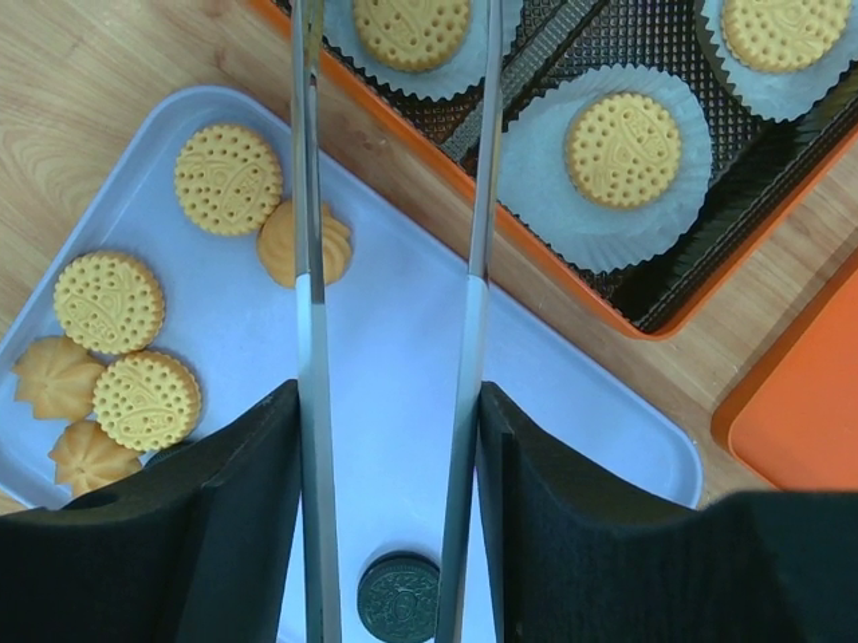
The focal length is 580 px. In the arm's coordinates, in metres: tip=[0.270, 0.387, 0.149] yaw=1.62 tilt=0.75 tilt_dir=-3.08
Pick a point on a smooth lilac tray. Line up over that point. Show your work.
Smooth lilac tray: at (393, 300)
Going straight down, the gripper lands at: (405, 330)
Offset right in the picture ≈ -0.006 m
Offset up in the picture ≈ 0.014 m
Picture right, in the arm's axes = (cos(yaw), sin(yaw)) = (cos(1.62), sin(1.62)) = (-0.049, 0.999)
Picture up, in the arm's axes = (-sin(yaw), cos(yaw)) = (-0.999, -0.049)
Move = offset right · picture right + offset up · picture up = -0.006 · (-0.049, 0.999) + 0.014 · (-0.999, -0.049) = (-0.014, -0.007) m
Goal = tip + move = (0.270, 0.387) + (-0.014, -0.007) = (0.256, 0.380) m
Length of the move = √((-0.014)² + (-0.007)²) = 0.016 m
Lined up to begin with (within 0.02 m)? 0.016 < 0.02, so yes
